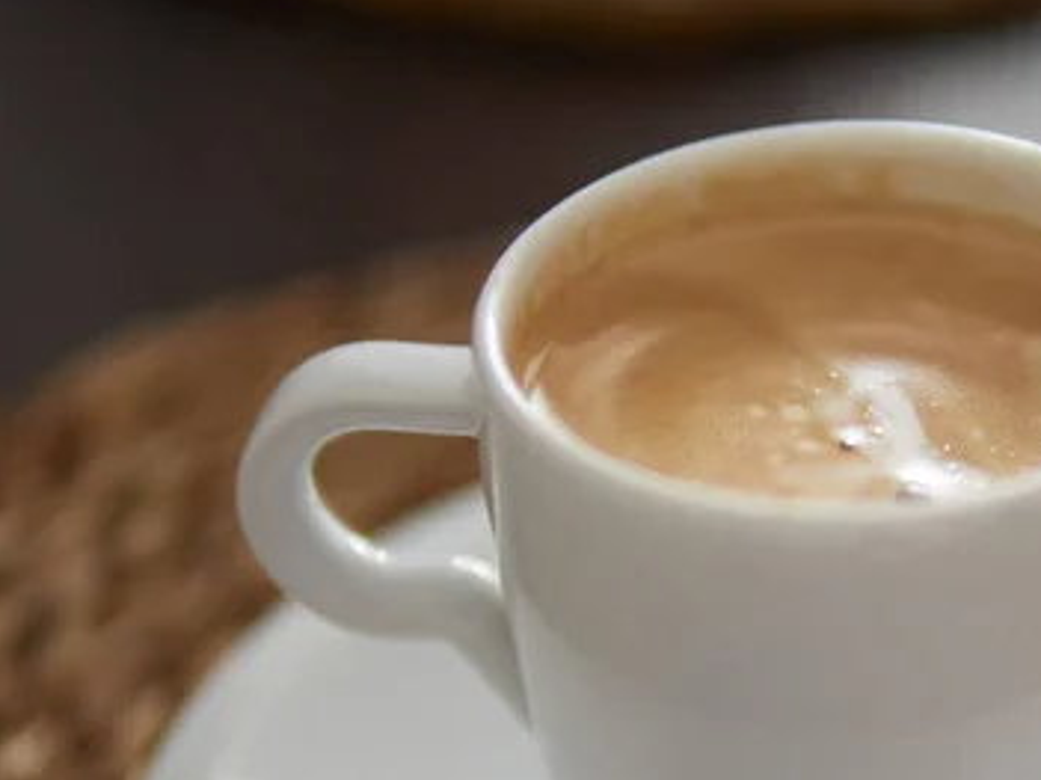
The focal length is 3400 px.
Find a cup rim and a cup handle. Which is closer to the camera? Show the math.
Cup rim: pixel (846, 511), depth ~ 26.4 cm
Cup handle: pixel (345, 550), depth ~ 30.5 cm
Depths: 26.4 < 30.5
Closer: cup rim
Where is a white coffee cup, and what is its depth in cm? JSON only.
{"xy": [811, 656], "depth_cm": 26.8}
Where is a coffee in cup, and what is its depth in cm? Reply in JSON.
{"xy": [843, 351], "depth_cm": 30.5}
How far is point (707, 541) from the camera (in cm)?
26.4
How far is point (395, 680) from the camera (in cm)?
33.3
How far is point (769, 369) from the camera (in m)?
0.302
